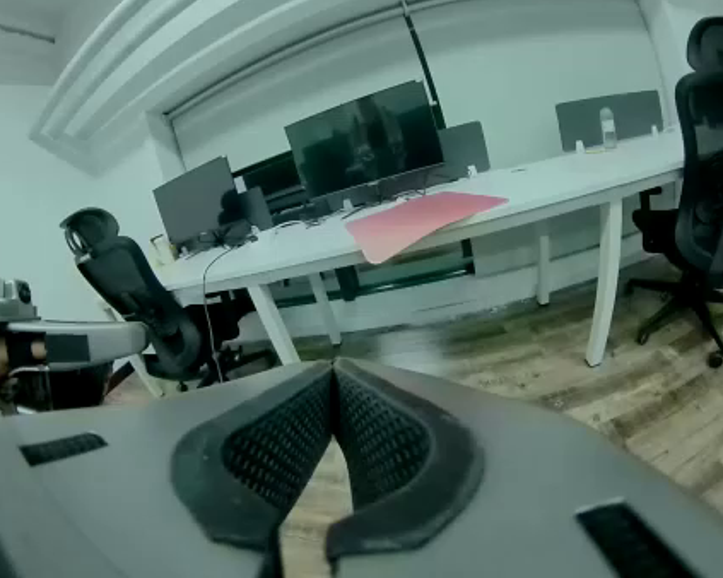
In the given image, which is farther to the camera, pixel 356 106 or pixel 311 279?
pixel 311 279

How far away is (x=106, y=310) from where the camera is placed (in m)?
1.113

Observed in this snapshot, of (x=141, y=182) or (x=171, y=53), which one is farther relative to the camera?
(x=141, y=182)

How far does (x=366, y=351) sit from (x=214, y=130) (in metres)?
1.735

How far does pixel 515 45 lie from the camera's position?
0.932m

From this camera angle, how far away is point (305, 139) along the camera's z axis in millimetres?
968

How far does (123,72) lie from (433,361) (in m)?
2.488

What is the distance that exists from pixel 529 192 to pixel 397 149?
20.93 inches

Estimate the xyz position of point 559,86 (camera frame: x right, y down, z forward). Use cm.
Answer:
(118.0, -106.9, 99.8)

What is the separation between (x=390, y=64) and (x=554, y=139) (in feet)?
3.430

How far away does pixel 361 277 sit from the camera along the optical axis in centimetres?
192.2

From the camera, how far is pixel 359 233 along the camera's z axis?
0.802 metres

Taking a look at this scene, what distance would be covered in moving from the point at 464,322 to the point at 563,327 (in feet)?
1.700

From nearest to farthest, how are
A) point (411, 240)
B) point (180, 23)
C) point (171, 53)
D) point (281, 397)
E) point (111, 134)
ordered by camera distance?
point (281, 397), point (411, 240), point (180, 23), point (171, 53), point (111, 134)

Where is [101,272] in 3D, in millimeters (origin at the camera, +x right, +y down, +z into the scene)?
(-1071, -9, 785)

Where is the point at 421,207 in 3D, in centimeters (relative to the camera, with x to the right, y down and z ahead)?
(21.3, -27.7, 86.3)

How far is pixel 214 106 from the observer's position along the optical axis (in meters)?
1.283

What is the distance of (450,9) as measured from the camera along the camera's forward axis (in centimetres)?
88.2

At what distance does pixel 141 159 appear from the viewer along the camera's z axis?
1.292 m

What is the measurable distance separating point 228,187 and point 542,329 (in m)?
1.752

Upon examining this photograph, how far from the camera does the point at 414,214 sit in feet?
2.637

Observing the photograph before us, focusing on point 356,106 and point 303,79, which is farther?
point 303,79

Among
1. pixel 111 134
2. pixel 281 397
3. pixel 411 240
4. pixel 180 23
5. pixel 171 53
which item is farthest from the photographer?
pixel 111 134
